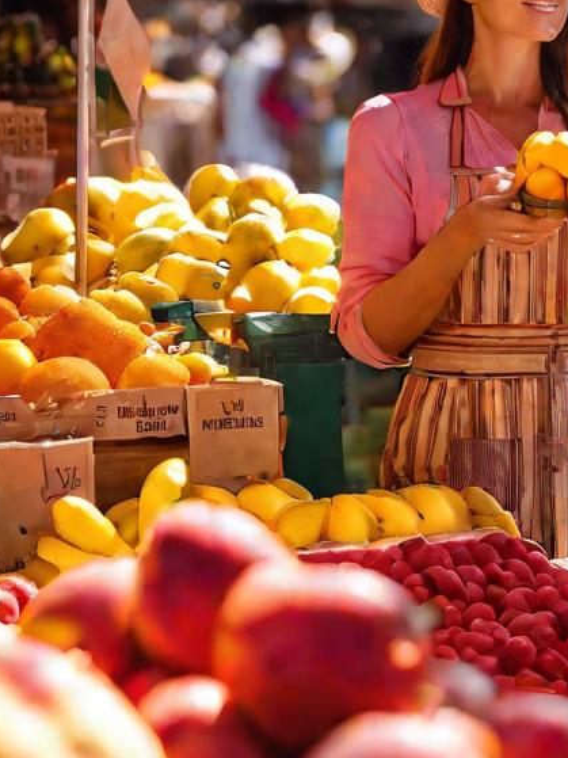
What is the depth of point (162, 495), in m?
3.434
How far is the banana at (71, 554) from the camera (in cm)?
325.2
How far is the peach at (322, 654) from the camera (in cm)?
140.8
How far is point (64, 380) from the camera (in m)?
3.462
